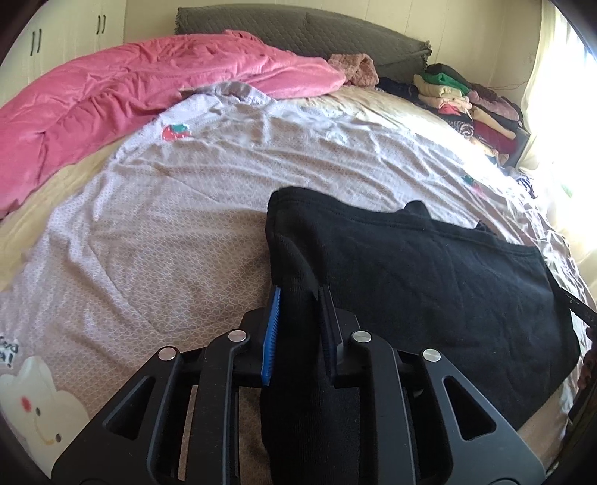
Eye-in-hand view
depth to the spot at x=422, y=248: 6.8 inches
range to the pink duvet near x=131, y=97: 13.7 inches
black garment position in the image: x=429, y=272
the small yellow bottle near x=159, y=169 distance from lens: no small yellow bottle in this image
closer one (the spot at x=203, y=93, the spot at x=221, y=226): the spot at x=221, y=226
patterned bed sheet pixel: x=168, y=231
